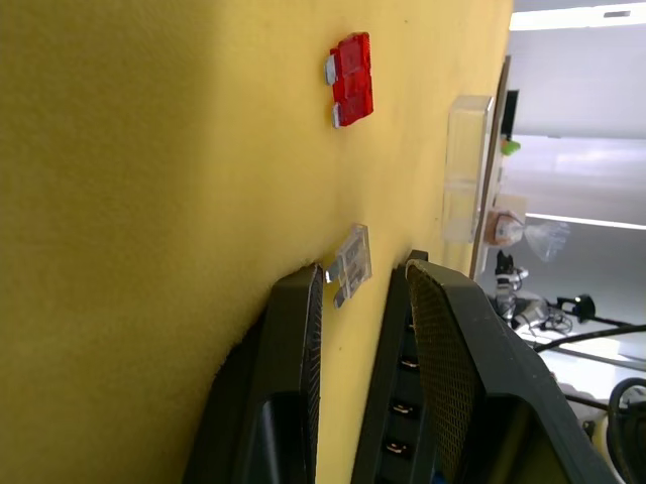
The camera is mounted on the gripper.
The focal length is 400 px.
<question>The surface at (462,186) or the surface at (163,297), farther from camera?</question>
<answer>the surface at (462,186)</answer>
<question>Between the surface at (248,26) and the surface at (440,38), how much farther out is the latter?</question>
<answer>13.1cm</answer>
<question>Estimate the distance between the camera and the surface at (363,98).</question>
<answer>10.0cm</answer>
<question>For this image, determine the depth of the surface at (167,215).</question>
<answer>5.5cm</answer>
